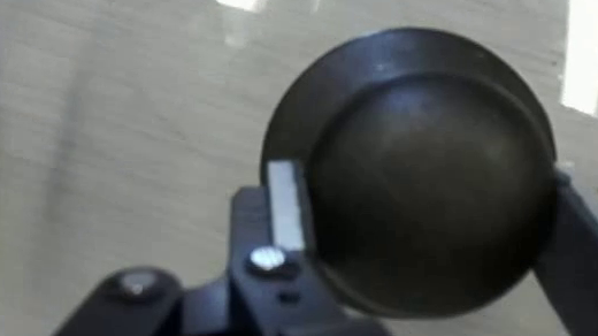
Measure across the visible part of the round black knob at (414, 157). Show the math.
True size: about 5.7 cm
Edges: (351, 42), (493, 300)
Apparent size = sqrt((493 - 351)^2 + (300 - 42)^2) = 294 px
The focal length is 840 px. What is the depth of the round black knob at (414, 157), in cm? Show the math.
Distance = focal length * true size / apparent size = 840 * 5.7 / 294 = 16.3 cm
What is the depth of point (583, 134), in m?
0.300
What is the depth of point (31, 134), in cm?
33.0
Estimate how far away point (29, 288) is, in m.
0.345
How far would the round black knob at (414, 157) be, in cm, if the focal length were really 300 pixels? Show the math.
Distance = focal length * true size / apparent size = 300 * 5.7 / 294 = 5.8 cm
